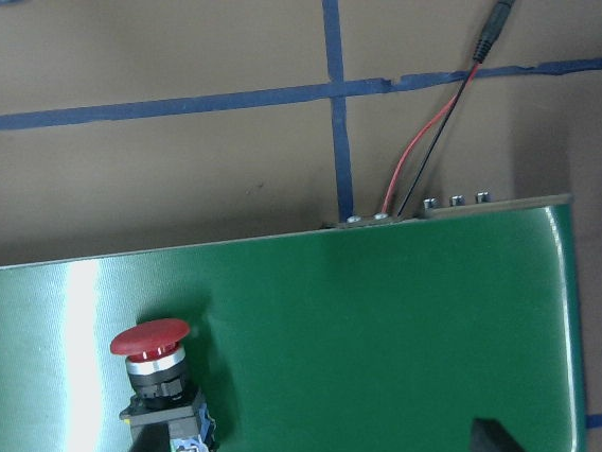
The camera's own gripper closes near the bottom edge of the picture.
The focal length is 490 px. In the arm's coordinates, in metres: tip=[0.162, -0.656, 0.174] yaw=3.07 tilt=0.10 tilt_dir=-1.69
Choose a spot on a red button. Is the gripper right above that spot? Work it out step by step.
Red button: pixel (153, 340)
Where the gripper would land: (302, 358)
Gap right in the picture ≈ -0.074 m
Gap up in the picture ≈ 0.016 m
Picture right, in the arm's axes = (cos(yaw), sin(yaw)) = (cos(3.07), sin(3.07)) = (-0.997, 0.072)
Picture up, in the arm's axes = (-sin(yaw), cos(yaw)) = (-0.072, -0.997)
Move = gap right · picture right + gap up · picture up = -0.074 · (-0.997, 0.072) + 0.016 · (-0.072, -0.997) = (0.073, -0.021) m
Goal = tip + move = (0.162, -0.656) + (0.073, -0.021) = (0.235, -0.677) m
Distance to move = √(0.073² + (-0.021)²) = 0.076 m
Lined up (within 0.02 m)? 0.076 ≥ 0.02, so no
